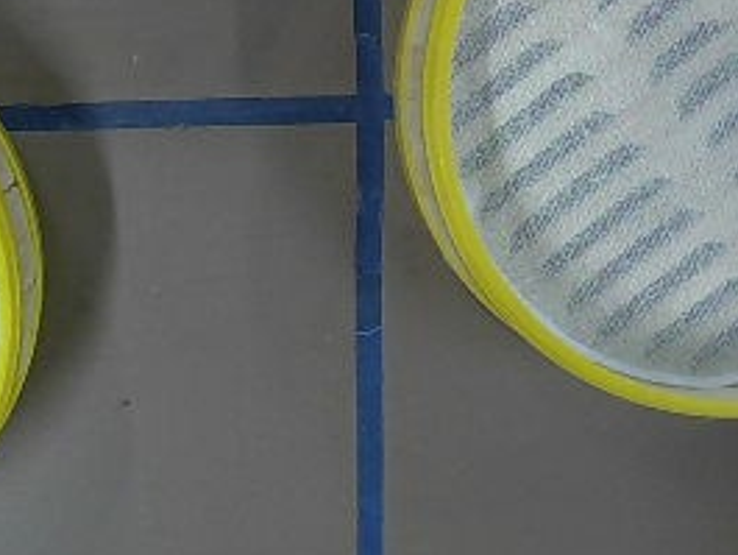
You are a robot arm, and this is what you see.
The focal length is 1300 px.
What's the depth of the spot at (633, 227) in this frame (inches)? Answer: 19 inches
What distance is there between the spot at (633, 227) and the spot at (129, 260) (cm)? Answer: 18 centimetres
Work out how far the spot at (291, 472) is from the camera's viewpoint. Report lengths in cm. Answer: 50 centimetres
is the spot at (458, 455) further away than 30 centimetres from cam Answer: yes
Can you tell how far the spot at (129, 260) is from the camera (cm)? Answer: 48 centimetres
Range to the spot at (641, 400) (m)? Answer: 0.47 metres
